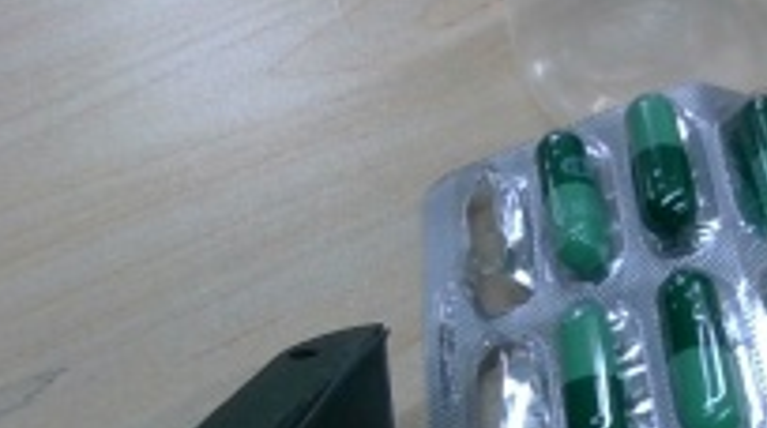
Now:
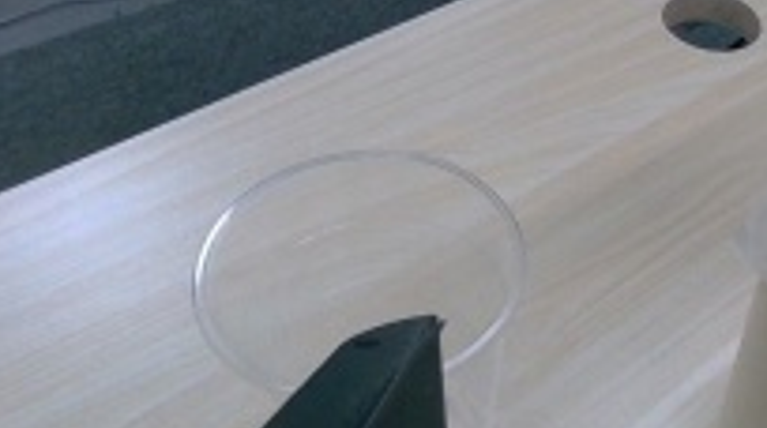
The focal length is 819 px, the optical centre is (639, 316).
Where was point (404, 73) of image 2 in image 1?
out of view
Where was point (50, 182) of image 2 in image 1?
out of view
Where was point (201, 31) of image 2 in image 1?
out of view
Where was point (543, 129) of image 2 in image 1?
out of view
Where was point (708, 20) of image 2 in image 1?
out of view
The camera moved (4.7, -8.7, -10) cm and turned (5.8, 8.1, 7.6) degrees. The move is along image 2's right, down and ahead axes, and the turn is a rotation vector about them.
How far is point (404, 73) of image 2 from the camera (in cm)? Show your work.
Same point in image 1: out of view, so can't triangulate
Estimated depth ~ 35.7 cm
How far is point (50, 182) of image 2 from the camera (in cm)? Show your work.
Same point in image 1: out of view, so can't triangulate
Estimated depth ~ 30.1 cm
